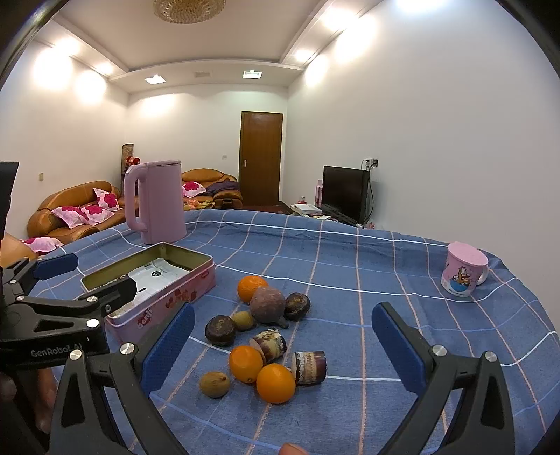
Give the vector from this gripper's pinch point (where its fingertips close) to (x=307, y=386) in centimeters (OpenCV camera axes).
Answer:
(2.4, 10.9, 4.9)

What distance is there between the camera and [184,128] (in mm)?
3646

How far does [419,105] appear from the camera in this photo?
3.302ft

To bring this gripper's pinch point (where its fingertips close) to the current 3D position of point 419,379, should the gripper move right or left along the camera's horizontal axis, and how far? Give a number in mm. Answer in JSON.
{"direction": "right", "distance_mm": 48}

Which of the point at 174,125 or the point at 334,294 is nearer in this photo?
the point at 334,294

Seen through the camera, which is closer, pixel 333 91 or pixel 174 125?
pixel 333 91

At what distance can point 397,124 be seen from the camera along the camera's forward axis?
1.269 m

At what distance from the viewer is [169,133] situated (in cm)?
358.4

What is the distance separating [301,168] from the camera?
343.9 centimetres

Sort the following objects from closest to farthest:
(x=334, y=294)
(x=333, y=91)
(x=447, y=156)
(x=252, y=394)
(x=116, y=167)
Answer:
(x=252, y=394), (x=334, y=294), (x=447, y=156), (x=333, y=91), (x=116, y=167)

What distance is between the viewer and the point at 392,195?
1.459m

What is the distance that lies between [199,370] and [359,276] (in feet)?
1.070

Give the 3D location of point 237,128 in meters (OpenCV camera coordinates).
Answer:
(-0.935, -2.330, 3.954)

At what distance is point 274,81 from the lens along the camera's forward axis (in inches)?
140.68

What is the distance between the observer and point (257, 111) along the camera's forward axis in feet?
12.915

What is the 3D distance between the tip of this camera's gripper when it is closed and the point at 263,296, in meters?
0.132

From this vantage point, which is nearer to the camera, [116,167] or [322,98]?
[322,98]

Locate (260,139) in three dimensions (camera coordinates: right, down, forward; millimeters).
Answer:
(-451, -2131, 4176)

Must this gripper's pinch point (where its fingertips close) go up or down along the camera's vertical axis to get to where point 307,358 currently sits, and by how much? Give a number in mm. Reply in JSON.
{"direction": "down", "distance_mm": 75}

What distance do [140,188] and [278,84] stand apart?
4601mm

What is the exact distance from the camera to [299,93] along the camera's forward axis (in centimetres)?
325.1

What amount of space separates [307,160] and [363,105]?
155.0 cm

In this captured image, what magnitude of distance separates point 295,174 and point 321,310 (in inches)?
143.94

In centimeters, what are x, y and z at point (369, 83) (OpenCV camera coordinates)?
(79.7, -144.3, 146.6)

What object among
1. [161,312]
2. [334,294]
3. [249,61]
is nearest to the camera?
[161,312]

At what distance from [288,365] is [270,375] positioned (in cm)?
4.8

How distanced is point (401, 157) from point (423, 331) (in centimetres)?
145.8
